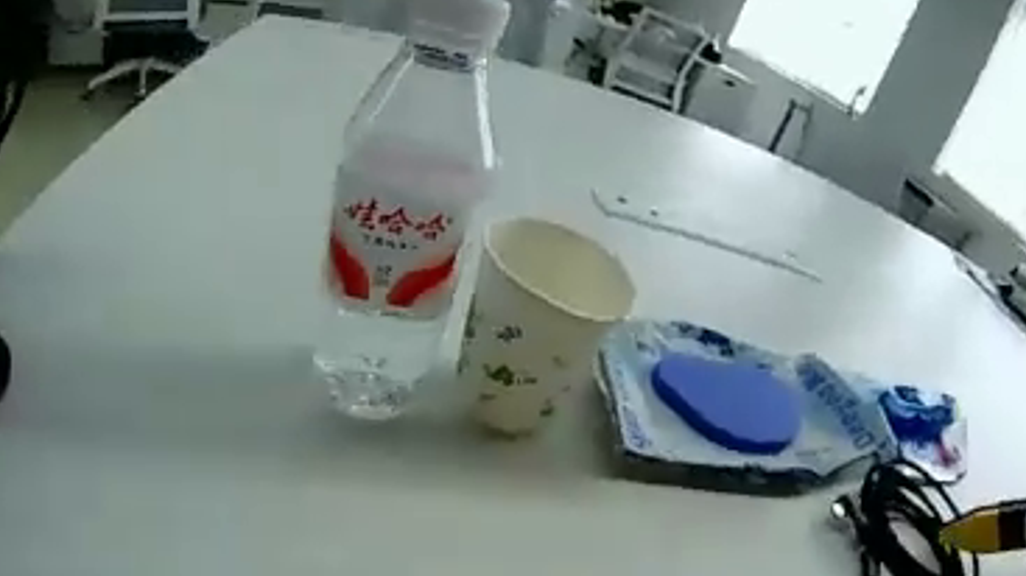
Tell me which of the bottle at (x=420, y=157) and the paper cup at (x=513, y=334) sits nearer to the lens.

the bottle

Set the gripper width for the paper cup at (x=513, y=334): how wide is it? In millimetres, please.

52 mm

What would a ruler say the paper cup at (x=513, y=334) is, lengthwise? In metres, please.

0.095 m

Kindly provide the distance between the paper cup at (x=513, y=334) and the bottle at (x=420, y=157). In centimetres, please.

8.1 cm

